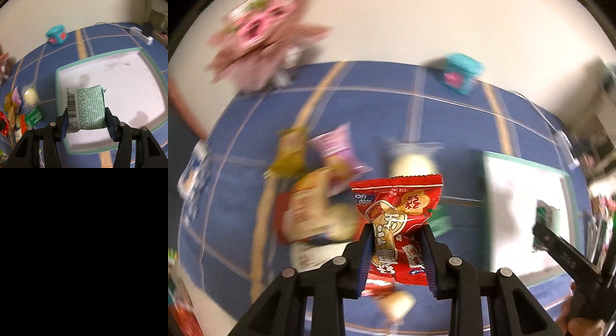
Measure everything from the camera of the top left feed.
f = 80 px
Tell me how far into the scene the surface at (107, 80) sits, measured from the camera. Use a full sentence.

In this image, the depth of the surface at (107, 80) is roughly 7.9 inches.

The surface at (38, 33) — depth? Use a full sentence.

The surface at (38, 33) is at a depth of 13.5 inches.

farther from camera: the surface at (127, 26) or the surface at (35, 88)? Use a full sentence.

Looking at the surface at (127, 26) and the surface at (35, 88), the one further back is the surface at (127, 26).

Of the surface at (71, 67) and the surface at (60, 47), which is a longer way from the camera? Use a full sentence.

Looking at the surface at (71, 67) and the surface at (60, 47), the one further back is the surface at (60, 47).

